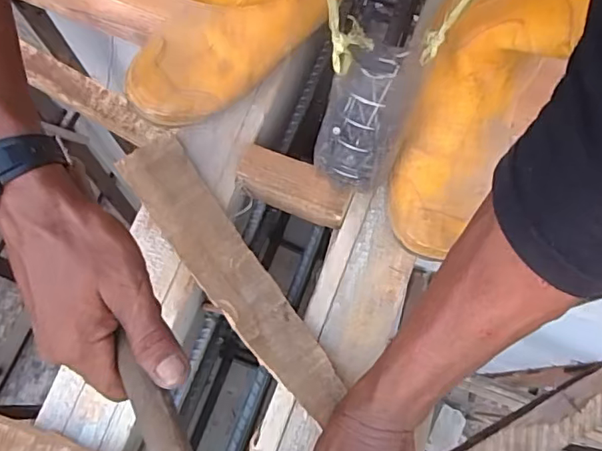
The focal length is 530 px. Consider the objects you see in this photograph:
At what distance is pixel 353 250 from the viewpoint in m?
0.458

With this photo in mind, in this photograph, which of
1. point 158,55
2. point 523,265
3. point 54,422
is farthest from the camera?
point 158,55

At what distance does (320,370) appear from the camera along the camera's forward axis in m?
0.408

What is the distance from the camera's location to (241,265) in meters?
0.432

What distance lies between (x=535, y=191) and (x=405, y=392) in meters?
0.148

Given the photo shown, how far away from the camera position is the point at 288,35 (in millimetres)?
461

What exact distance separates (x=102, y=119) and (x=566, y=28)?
2.352ft

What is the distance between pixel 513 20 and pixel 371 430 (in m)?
0.293

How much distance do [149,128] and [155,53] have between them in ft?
1.339

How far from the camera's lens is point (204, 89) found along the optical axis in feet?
1.487

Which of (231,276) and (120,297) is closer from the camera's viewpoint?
(120,297)

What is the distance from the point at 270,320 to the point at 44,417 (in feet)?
0.615

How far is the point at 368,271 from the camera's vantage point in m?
0.453

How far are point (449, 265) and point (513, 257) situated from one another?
50mm

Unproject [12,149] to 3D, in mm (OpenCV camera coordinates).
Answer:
(-155, -41, 283)

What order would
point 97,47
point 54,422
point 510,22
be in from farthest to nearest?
point 97,47, point 54,422, point 510,22

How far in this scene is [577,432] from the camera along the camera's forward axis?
743 mm

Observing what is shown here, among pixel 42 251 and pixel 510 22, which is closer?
pixel 42 251

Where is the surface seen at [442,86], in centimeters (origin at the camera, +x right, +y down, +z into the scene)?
(11.3, -11.1, 41.9)

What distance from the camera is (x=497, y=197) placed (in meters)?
0.286

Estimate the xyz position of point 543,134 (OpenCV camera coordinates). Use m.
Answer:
(0.122, -0.046, 0.264)

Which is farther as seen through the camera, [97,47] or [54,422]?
[97,47]

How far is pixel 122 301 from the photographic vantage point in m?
0.288
